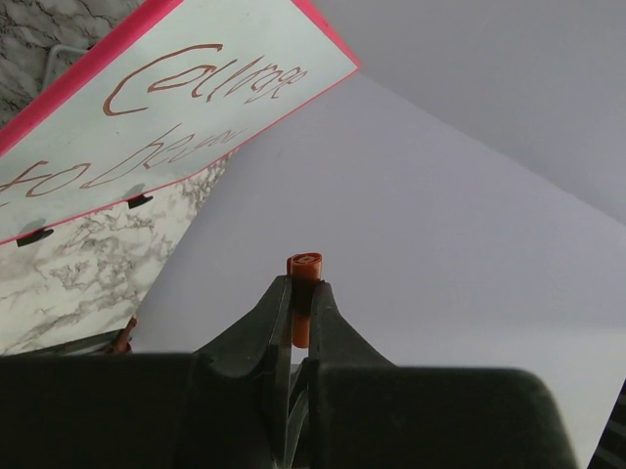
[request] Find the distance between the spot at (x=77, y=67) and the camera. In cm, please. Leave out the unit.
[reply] 13.5
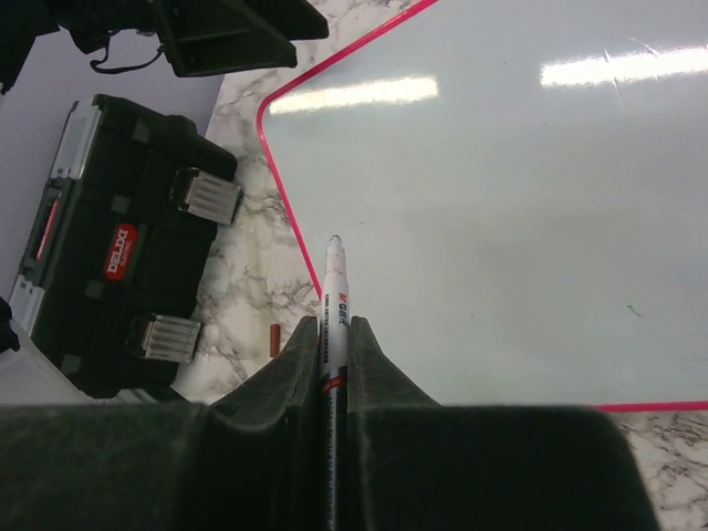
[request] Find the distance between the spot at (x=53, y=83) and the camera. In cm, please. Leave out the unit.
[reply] 66.9
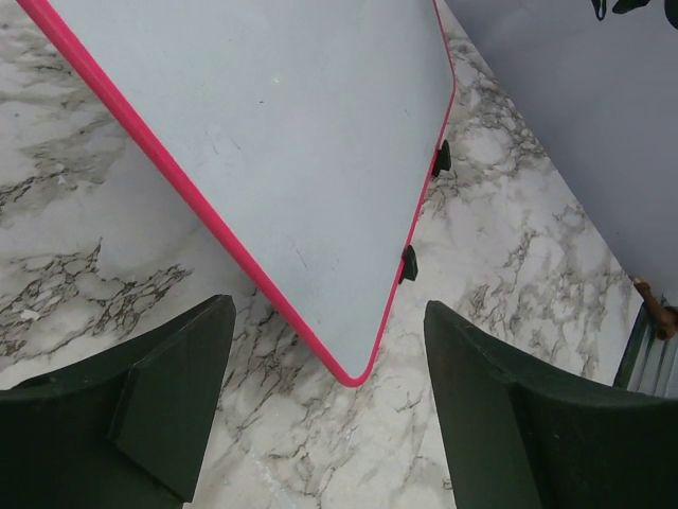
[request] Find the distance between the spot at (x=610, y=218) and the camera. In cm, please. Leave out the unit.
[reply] 63.9
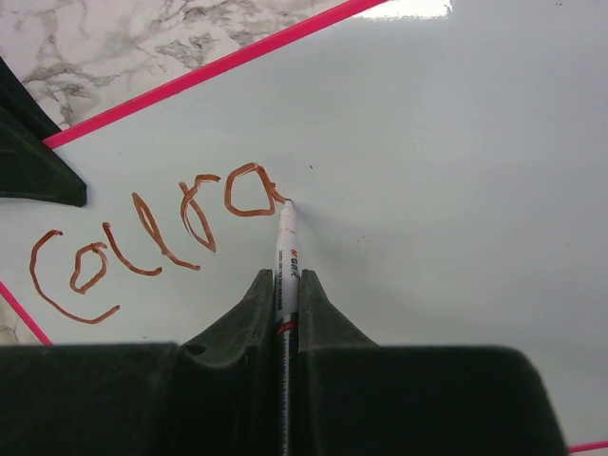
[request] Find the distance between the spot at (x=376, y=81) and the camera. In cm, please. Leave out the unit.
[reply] 15.4
